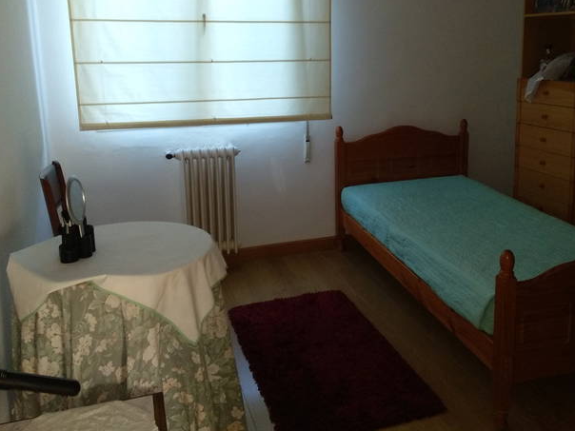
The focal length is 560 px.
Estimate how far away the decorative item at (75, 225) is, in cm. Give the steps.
Endpoints: (73, 176), (72, 262)
Physical span ≈ 27.9 cm
Span in the image = √((73 − 72)² + (262 − 176)²) = 86 px
Depth = focal length × physical span / span in the image = 560 × 27.9 / 86 = 181.7 cm
